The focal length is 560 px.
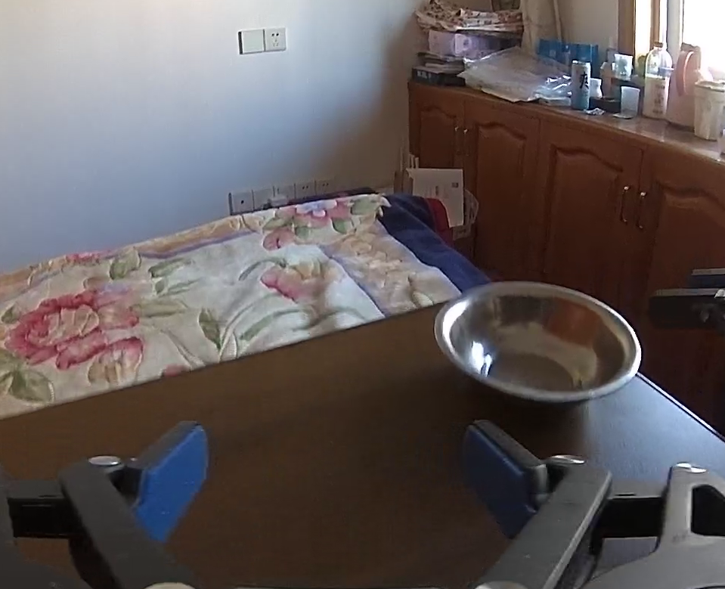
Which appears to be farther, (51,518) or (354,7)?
(354,7)

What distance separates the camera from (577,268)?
1.51 m

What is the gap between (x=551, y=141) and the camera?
1.49 m

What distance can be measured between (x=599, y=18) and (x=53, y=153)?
1876mm

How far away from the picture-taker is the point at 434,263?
1.13 meters

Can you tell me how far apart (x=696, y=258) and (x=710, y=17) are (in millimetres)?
864

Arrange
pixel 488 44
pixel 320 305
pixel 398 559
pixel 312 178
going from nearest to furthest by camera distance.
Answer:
pixel 398 559, pixel 320 305, pixel 488 44, pixel 312 178

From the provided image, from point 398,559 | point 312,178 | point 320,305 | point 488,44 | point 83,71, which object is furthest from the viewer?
point 312,178

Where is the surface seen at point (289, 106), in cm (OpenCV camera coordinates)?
(-25.7, -67.7, 194.3)

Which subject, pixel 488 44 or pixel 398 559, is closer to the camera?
pixel 398 559

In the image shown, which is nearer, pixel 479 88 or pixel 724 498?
pixel 724 498

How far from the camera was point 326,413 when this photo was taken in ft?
1.09

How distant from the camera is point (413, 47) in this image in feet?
6.69

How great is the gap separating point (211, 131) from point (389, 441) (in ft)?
5.80

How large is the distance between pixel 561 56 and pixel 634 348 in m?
1.66

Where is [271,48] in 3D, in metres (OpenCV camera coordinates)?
(-0.313, -0.860, 1.825)

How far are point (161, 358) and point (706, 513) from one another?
851 millimetres

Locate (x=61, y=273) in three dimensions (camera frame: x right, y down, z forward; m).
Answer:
(-0.653, -0.048, 1.106)

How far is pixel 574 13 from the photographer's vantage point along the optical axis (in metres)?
1.69

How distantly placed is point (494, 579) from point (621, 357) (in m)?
0.29

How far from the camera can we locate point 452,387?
35.0cm

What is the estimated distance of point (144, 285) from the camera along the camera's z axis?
1062 millimetres

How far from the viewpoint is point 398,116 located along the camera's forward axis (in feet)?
7.01
